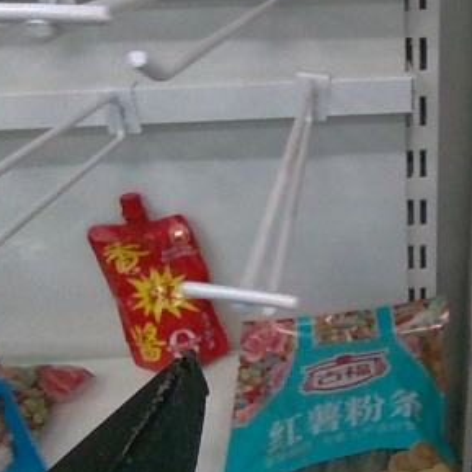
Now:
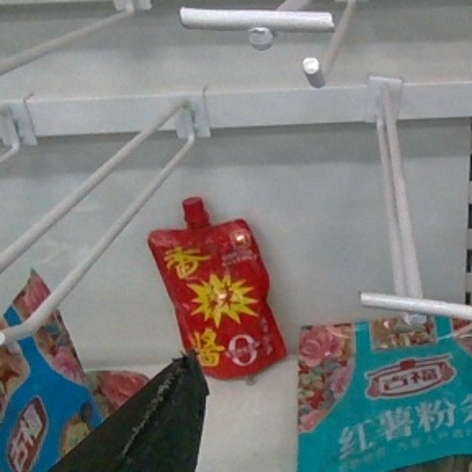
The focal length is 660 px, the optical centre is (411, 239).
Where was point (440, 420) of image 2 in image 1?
[367, 415]
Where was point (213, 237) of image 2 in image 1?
[151, 233]
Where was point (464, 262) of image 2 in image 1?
[406, 258]
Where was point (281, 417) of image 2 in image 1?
[219, 411]
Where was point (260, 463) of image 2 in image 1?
hidden
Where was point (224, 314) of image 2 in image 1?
[165, 309]
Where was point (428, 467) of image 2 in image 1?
[350, 461]
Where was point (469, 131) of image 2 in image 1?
[404, 127]
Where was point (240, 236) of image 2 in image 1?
[179, 231]
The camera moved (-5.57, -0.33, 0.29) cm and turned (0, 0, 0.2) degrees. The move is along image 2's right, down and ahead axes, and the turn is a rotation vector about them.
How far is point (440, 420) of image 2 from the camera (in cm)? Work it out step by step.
In image 1: (367, 415)
Lens distortion: small
With the camera's turn undone = (367, 415) rotated by (0, 0, -0.2) degrees = (368, 415)
Shift in x = 368 − 440 = -72 px
Pixels from centre = 368 − 411 = -43 px
Depth = (focal length × move right − pixels from centre × move ahead) ÷ shift = (660 × (-5.57) − (-43) × 0.29) ÷ (-72) = (-3676.2 − (-12.47)) ÷ (-72) = -3663.73 ÷ (-72) = 50.9 cm
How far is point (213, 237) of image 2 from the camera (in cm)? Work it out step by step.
In image 1: (151, 233)
Lens distortion: small
With the camera's turn undone = (151, 233) rotated by (0, 0, -0.2) degrees = (151, 234)
Shift in x = 151 − 213 = -62 px
Pixels from centre = 151 − 411 = -260 px
Depth = (focal length × move right − pixels from centre × move ahead) ÷ shift = (660 × (-5.57) − (-260) × 0.29) ÷ (-62) = (-3676.2 − (-75.4)) ÷ (-62) = -3600.8 ÷ (-62) = 58.1 cm
